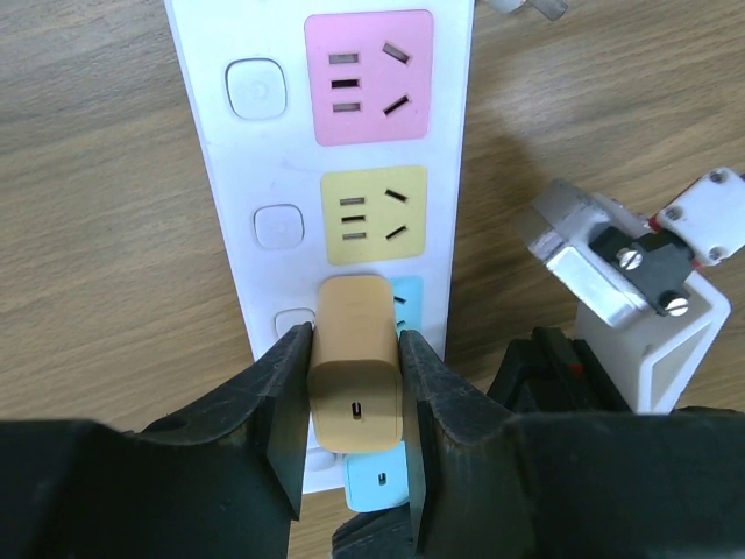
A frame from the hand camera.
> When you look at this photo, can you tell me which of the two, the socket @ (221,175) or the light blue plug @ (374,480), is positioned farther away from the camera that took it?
The light blue plug
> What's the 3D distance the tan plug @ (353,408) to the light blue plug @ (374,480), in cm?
4 centimetres
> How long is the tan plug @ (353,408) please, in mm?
57 millimetres
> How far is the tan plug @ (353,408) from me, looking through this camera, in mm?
139 millimetres
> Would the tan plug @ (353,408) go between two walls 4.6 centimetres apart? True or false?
True
